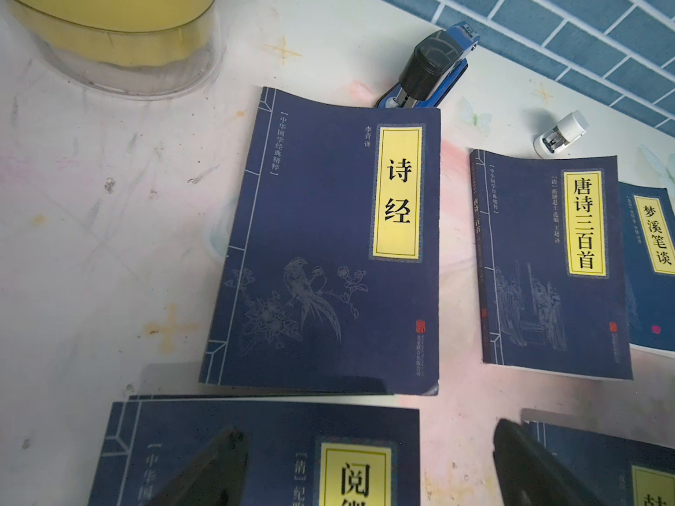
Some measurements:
- For the fingers to point straight at the stapler @ 433,64, how much horizontal and vertical travel is needed?
A) right 4.3 centimeters, then down 10.8 centimeters B) left 4.3 centimeters, then down 10.8 centimeters C) right 4.3 centimeters, then up 10.8 centimeters D) left 4.3 centimeters, then up 10.8 centimeters
- C) right 4.3 centimeters, then up 10.8 centimeters
- For the fingers to point straight at the yellow cup @ 108,34, how much horizontal and vertical travel is needed?
A) right 12.6 centimeters, then up 11.5 centimeters B) left 12.6 centimeters, then down 11.5 centimeters C) right 12.6 centimeters, then down 11.5 centimeters D) left 12.6 centimeters, then up 11.5 centimeters
- D) left 12.6 centimeters, then up 11.5 centimeters
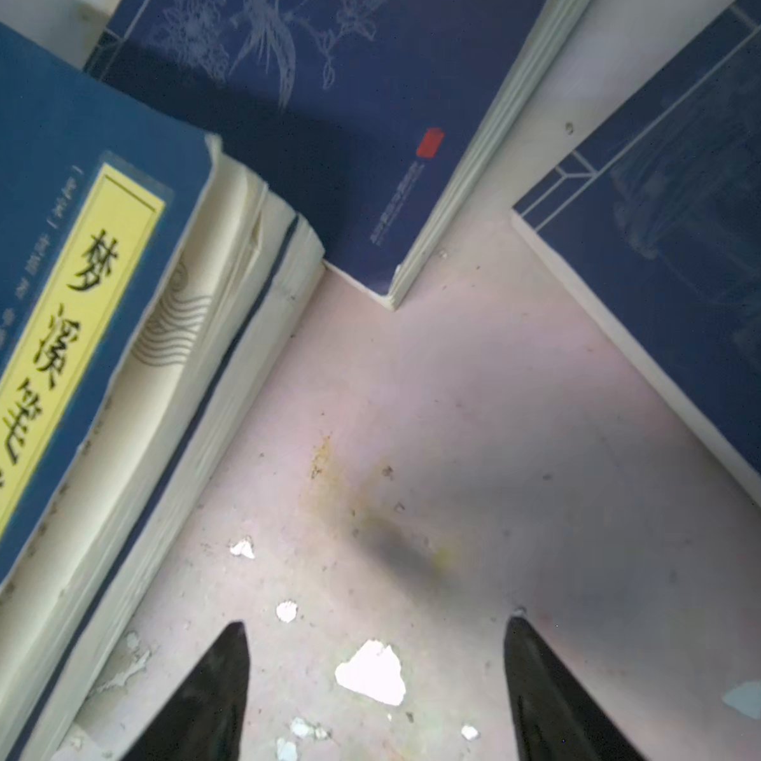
- For the fingers to point straight at the yellow-brown stain @ 331,473, how much horizontal and vertical travel is needed? (in cm)
- left 1.0 centimeters, then up 0.4 centimeters
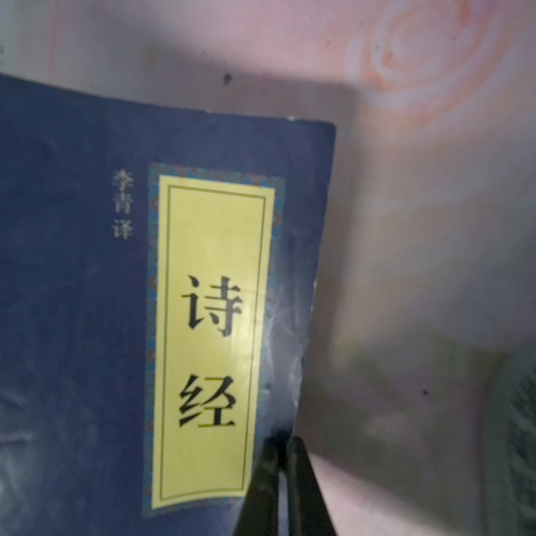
- For the fingers to point straight at the yellow title label @ 208,334, how much horizontal and vertical travel is needed?
A) left 1.7 centimeters, then up 4.0 centimeters B) left 1.7 centimeters, then down 4.0 centimeters
- A) left 1.7 centimeters, then up 4.0 centimeters
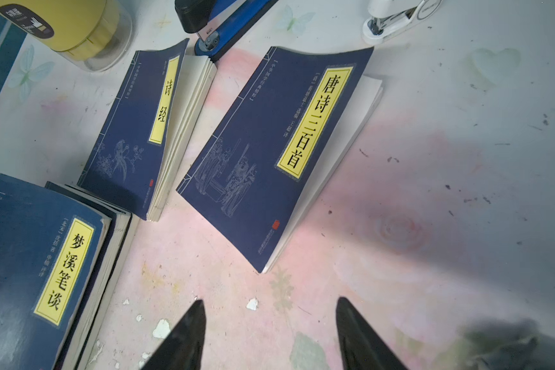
- For the fingers to point straight at the white stapler @ 401,10, how much horizontal and vertical travel is needed?
A) right 12.4 centimeters, then down 12.9 centimeters B) right 12.4 centimeters, then up 12.9 centimeters C) left 12.4 centimeters, then up 12.9 centimeters D) left 12.4 centimeters, then down 12.9 centimeters
- B) right 12.4 centimeters, then up 12.9 centimeters
